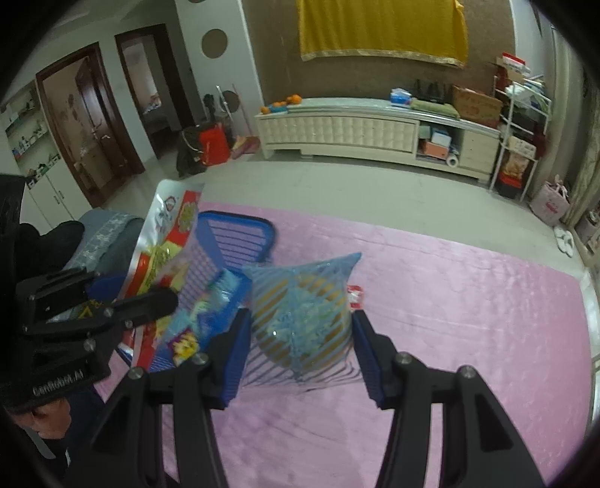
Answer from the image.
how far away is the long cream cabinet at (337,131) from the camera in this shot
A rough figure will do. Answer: 52 in
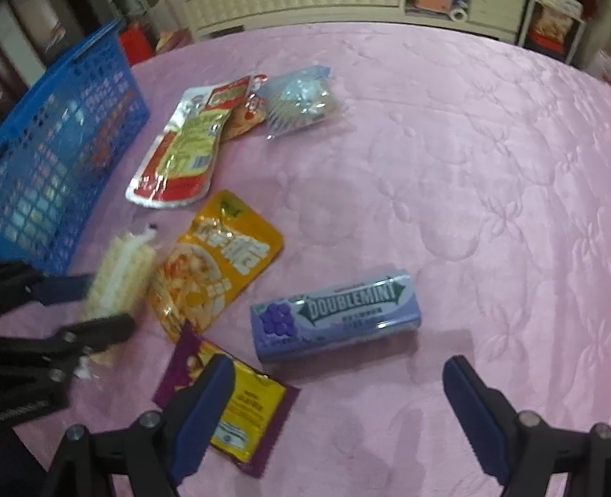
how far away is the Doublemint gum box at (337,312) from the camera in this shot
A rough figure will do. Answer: 5 in
